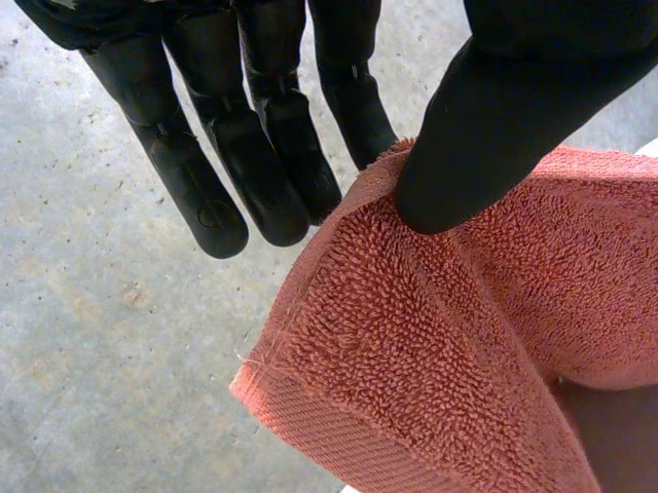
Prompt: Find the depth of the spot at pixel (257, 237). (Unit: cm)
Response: 61.0 cm

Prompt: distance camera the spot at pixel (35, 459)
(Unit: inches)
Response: 19.9 in

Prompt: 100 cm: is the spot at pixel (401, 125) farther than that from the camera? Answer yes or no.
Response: no

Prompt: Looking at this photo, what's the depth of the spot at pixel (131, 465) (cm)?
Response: 52.8 cm

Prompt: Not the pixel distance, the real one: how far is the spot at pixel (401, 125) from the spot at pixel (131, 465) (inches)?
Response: 25.7 in

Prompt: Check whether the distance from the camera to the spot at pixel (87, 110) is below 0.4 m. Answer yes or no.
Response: no

